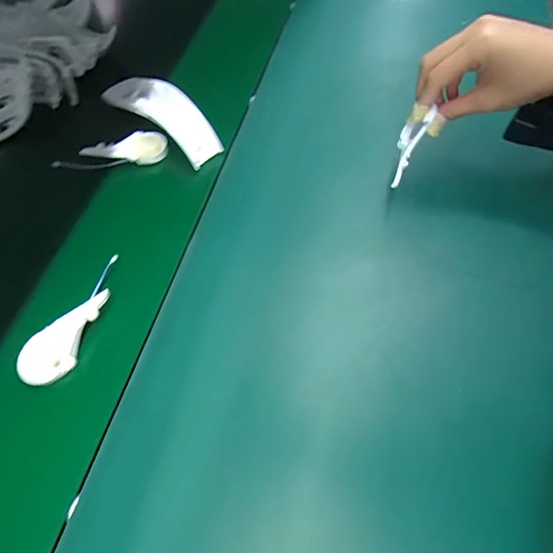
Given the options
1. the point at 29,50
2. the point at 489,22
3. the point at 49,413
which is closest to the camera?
the point at 489,22

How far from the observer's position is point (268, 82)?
978 millimetres

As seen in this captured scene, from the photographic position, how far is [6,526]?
1.095 feet

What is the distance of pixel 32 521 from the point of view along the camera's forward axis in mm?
349

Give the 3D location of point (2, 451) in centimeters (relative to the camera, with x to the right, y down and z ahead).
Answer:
(-26.4, 16.9, 34.8)

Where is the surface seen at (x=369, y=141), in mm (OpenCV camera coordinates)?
(112, -162, 431)

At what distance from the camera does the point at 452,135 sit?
1.195ft

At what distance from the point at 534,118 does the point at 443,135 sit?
2.96 inches

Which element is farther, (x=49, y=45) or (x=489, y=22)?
(x=49, y=45)

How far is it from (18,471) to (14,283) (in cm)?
44.1

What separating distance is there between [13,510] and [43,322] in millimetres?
220

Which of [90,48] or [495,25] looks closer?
[495,25]

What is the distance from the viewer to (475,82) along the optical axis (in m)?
0.323

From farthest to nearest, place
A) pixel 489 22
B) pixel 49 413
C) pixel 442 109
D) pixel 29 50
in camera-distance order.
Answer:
1. pixel 29 50
2. pixel 49 413
3. pixel 442 109
4. pixel 489 22

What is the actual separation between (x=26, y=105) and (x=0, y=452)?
0.417 metres

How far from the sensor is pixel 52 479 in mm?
373

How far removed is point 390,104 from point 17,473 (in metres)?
0.709

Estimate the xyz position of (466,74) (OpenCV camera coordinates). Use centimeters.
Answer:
(16.7, -17.7, 31.6)

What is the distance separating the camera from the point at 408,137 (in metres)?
0.376

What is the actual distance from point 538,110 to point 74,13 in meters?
0.694

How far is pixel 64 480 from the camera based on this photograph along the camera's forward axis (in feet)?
1.245

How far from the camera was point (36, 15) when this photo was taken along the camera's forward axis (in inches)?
21.24

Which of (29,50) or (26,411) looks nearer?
(26,411)
